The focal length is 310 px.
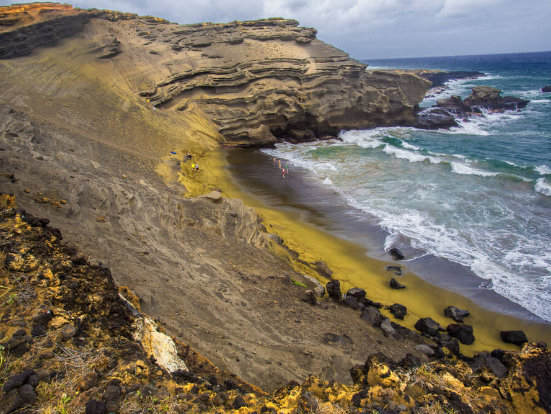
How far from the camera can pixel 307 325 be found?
694 cm

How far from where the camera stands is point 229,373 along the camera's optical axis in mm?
5149

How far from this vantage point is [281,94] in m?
24.7

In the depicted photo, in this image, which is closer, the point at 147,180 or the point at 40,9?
the point at 147,180

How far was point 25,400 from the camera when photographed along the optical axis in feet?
8.71

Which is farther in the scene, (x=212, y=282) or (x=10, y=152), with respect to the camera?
(x=10, y=152)

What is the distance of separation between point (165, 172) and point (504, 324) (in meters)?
14.7

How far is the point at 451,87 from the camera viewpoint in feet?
220

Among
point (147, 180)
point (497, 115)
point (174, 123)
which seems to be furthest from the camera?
point (497, 115)

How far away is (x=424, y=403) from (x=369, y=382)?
107cm

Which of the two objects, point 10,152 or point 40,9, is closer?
point 10,152

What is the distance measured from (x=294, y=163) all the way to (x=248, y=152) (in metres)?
3.88

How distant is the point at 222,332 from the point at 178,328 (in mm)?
855

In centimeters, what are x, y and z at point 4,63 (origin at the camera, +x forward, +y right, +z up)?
(1734, -1577, 835)

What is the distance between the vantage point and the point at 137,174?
13438 mm

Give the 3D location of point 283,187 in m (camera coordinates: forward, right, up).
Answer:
(17.66, 0.45, 1.11)

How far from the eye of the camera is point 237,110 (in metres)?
24.1

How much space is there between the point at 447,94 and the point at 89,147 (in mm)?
61598

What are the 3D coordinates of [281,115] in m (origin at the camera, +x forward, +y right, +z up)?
(25.21, 0.44, 7.55)

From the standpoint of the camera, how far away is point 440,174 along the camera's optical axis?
19290 mm

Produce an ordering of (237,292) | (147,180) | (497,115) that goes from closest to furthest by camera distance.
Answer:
(237,292)
(147,180)
(497,115)

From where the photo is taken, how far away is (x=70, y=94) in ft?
59.6

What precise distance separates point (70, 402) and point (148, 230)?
6.29 m
